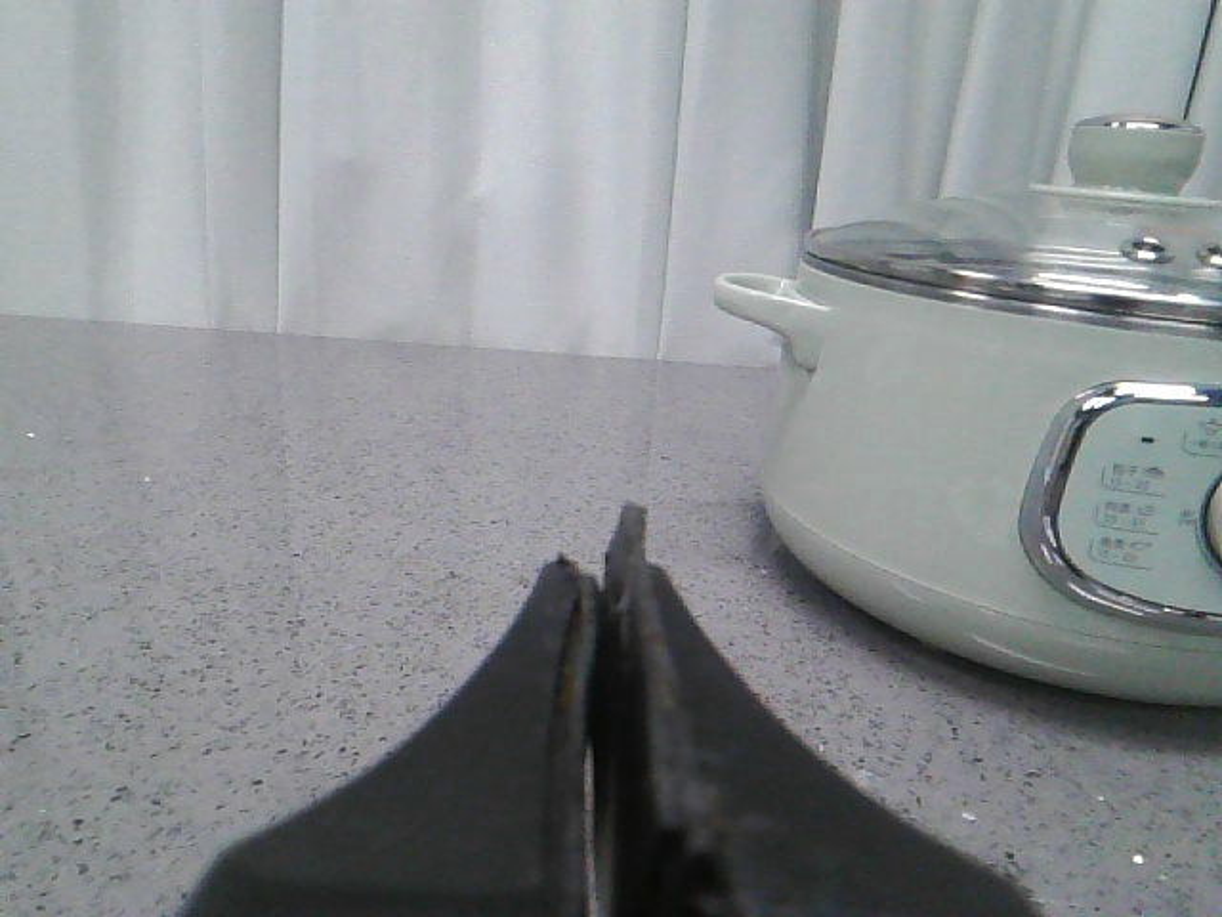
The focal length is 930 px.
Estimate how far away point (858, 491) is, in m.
0.331
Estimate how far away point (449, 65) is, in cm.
71.5
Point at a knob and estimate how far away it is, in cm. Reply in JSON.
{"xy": [1117, 151], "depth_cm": 35.2}
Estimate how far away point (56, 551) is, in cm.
37.7
